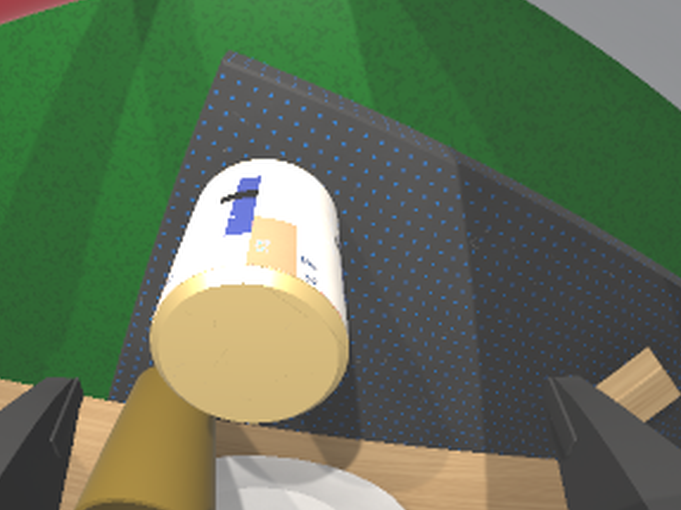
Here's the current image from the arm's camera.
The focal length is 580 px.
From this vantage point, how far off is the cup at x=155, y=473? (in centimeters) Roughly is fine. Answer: The camera is 26 centimeters from the cup at x=155, y=473.
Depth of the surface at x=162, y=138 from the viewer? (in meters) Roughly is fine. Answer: The camera is 1.12 meters from the surface at x=162, y=138.
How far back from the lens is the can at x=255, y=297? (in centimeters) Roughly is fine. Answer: Roughly 19 centimeters from the viewpoint.
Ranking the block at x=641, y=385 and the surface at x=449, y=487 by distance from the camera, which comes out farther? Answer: That's the surface at x=449, y=487.
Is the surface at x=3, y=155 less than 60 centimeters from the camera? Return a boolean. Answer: false
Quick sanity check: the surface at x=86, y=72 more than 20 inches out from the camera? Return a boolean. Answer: true
